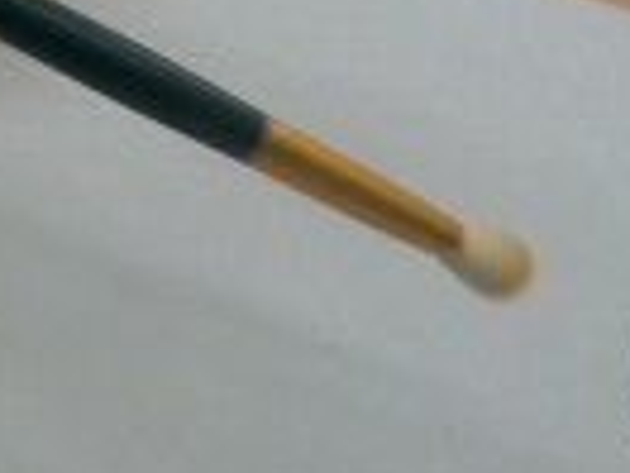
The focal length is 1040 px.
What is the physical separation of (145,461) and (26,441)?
0.03 meters

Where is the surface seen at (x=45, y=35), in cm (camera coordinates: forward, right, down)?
(13.0, -3.4, -2.6)

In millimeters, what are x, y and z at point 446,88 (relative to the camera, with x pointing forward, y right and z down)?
(369, 42, -50)

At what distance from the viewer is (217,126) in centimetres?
14.0

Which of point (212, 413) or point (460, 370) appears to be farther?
point (460, 370)

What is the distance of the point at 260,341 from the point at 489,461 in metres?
0.06

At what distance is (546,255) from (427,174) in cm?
4.3

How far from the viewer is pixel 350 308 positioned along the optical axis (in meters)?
0.28

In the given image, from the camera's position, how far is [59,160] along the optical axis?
30.2 centimetres

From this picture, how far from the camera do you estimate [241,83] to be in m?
0.35

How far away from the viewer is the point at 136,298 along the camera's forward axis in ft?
0.87

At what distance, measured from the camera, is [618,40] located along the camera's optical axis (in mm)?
415

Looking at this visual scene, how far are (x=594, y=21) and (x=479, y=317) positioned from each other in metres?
0.18

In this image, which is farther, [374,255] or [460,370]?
[374,255]

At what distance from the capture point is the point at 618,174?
34.8 cm

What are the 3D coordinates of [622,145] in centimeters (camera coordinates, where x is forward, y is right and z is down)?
(36.1, 9.4, -2.9)

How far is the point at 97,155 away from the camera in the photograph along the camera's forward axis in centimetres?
30.7

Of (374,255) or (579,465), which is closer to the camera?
(579,465)

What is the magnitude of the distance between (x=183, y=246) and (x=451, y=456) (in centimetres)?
8.8

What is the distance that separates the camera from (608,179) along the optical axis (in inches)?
13.55

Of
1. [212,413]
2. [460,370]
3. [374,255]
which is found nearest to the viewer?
[212,413]

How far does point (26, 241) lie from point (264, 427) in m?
0.08

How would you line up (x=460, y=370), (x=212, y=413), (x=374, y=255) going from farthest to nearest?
(x=374, y=255) > (x=460, y=370) > (x=212, y=413)
